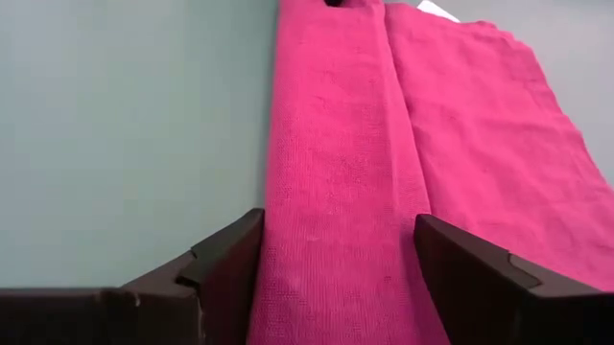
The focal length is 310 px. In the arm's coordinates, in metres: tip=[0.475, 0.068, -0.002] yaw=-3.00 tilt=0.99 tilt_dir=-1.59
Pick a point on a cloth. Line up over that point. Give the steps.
Cloth: pixel (423, 128)
Spot straight below the gripper: (338, 229)
Gap right in the picture ≈ 0.047 m
Gap up in the picture ≈ 0.058 m
Picture right, in the arm's axes = (cos(yaw), sin(yaw)) = (cos(-3.00), sin(-3.00)) = (-0.990, -0.141)
Picture up, in the arm's axes = (-sin(yaw), cos(yaw)) = (0.141, -0.990)
Move = gap right · picture right + gap up · picture up = 0.047 · (-0.990, -0.141) + 0.058 · (0.141, -0.990) = (-0.038, -0.064) m
Goal = tip + move = (0.475, 0.068) + (-0.038, -0.064) = (0.437, 0.004) m
Length of the move = √((-0.038)² + (-0.064)²) = 0.074 m
Lined up already (within 0.02 m)? 0.074 ≥ 0.02, so no
